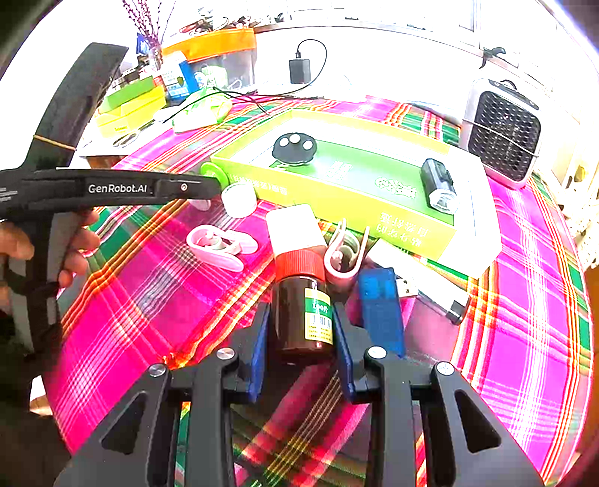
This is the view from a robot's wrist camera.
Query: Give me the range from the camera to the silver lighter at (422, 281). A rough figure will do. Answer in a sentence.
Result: In this image, the depth of the silver lighter at (422, 281) is roughly 12 centimetres.
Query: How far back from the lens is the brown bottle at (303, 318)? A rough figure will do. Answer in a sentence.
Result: In camera coordinates, the brown bottle at (303, 318) has a depth of 9 centimetres.
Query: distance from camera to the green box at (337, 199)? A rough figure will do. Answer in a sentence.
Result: From the viewpoint of this photo, the green box at (337, 199) is 15 centimetres away.
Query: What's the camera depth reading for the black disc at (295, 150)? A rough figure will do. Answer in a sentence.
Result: The camera sees the black disc at (295, 150) at a depth of 22 centimetres.
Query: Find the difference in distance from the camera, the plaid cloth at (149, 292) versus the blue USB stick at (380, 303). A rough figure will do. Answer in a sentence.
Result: The depth of the plaid cloth at (149, 292) exceeds that of the blue USB stick at (380, 303) by 3 centimetres.
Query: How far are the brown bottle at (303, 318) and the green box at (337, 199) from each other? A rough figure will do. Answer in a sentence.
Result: Going straight from the brown bottle at (303, 318) to the green box at (337, 199) covers 9 centimetres.
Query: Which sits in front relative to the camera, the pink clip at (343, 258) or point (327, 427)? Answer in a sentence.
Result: Of the pink clip at (343, 258) and point (327, 427), nearest the camera position is point (327, 427).
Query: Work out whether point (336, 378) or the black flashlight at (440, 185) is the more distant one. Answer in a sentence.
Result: Between point (336, 378) and the black flashlight at (440, 185), the object deeper in the scene is the black flashlight at (440, 185).
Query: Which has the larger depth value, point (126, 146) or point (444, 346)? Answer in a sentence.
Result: Between point (444, 346) and point (126, 146), the one that lies farther from the camera is point (126, 146).
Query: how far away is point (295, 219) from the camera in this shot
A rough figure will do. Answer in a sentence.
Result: Point (295, 219) has a depth from the camera of 15 centimetres.
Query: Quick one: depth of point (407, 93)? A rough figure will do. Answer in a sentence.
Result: From the lens, point (407, 93) is about 47 centimetres away.
